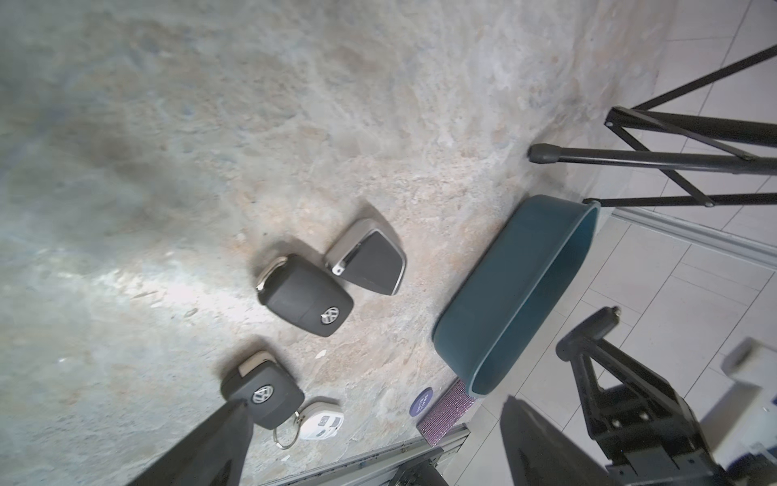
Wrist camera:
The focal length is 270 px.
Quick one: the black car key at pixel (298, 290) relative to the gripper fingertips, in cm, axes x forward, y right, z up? (5.3, -4.4, 3.2)
